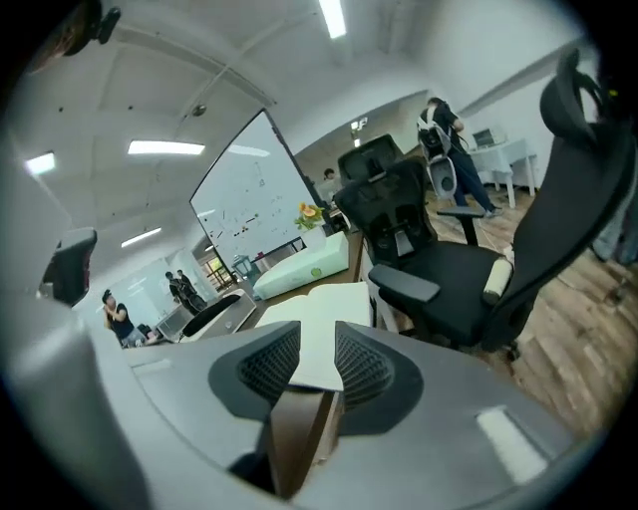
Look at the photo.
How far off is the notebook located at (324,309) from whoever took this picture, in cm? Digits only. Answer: 27.6
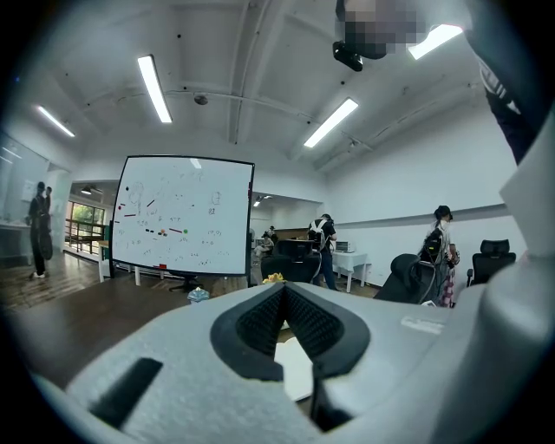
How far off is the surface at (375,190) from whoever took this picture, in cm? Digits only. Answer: 239.5
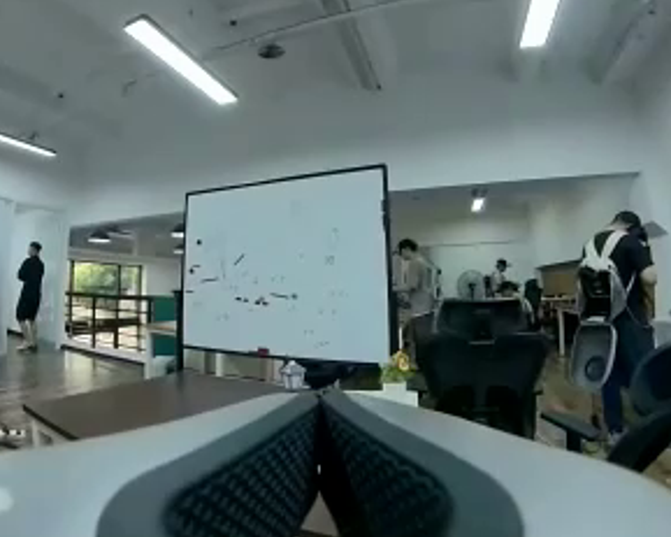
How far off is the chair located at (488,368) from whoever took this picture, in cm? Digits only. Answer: 132.9
